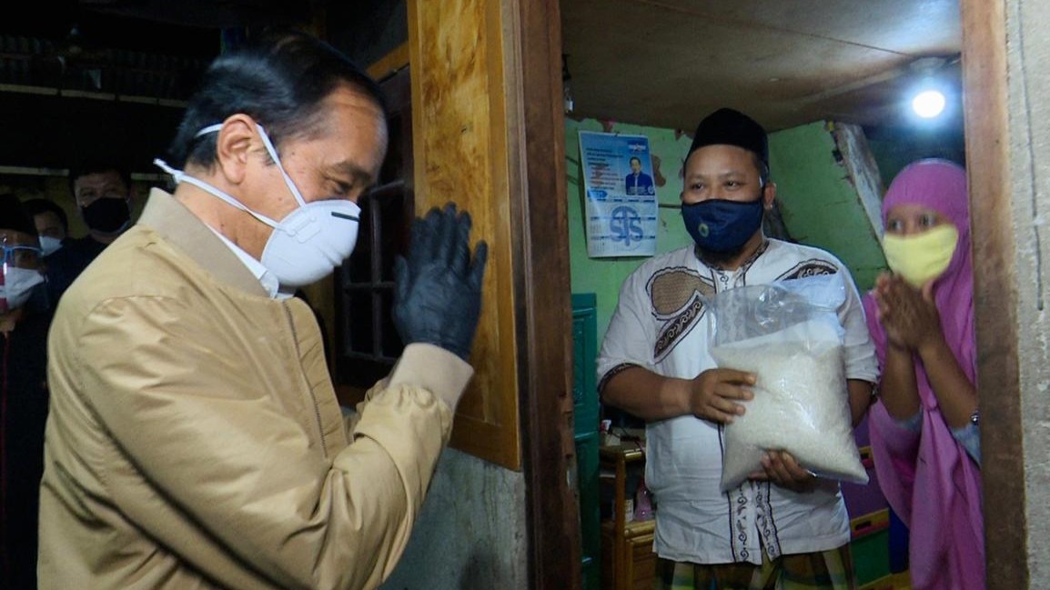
**How far does the camera sit from the yellow face mask at (921,253)?
[A] 1.44 meters
[B] 3.02 meters
[C] 2.09 meters**
[A]

**Of the two, the plastic bag of rice at (786,378) and the black peci cap at (731,134), which is closest to the camera?
[A] the plastic bag of rice
[B] the black peci cap**
[A]

**The black glove at (440,283) is how far from the camera?
[A] 2.55 meters
[B] 1.25 meters**
[B]

**What distance is the blue face mask at (722,223) from the camera at?
[A] 1.71 meters
[B] 2.53 meters**
[A]

